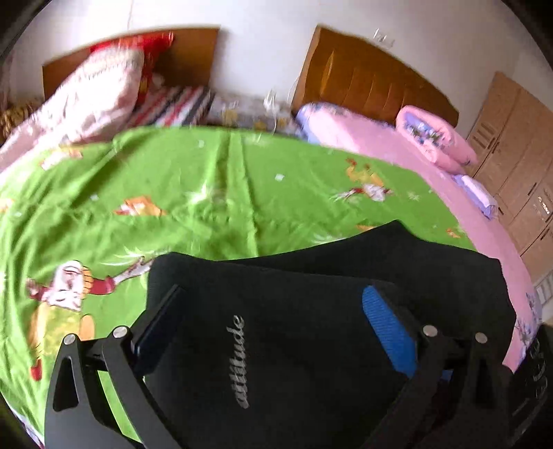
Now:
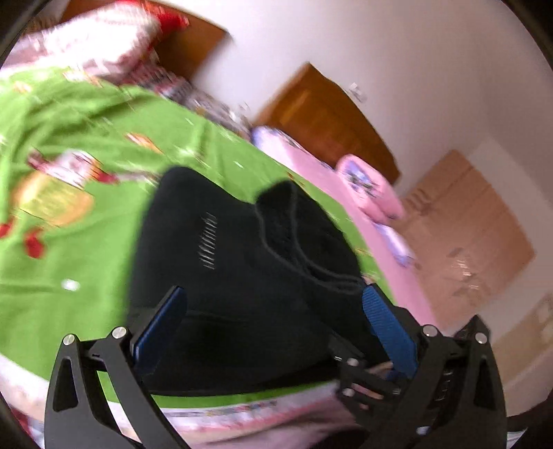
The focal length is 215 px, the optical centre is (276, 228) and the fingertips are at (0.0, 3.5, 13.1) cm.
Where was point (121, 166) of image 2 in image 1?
[112, 263]
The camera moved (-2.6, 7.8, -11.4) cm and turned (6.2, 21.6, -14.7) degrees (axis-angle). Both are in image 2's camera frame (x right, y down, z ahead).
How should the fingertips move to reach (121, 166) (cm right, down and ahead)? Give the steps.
Match in image 1: (112, 263)
Lens distortion: large, but it mostly cancels out here
With the camera's turn undone = (112, 263) rotated by (-6.2, -21.6, 14.7) degrees = (-97, 231)
Parallax in x = -97 - 121 = -218 px
Pixels from centre = -97 - 276 = -373 px
Depth = (focal length * move right - pixels from centre * move ahead) / parallax = (215 * (-2.6) - (-373) * (-11.4)) / (-218) = (-559 - 4252.2) / (-218) = -4811.2 / (-218) = 22.1 cm
Right of the camera ~ -20.5 cm
Down from the camera ~ -8.2 cm
From the fingertips = (right, down, depth) - fingertips = (-20.5, -8.2, 22.1) - (0.0, 3.5, 13.1) = (-20.5, -11.7, 9.0) cm
Between the fingers? no
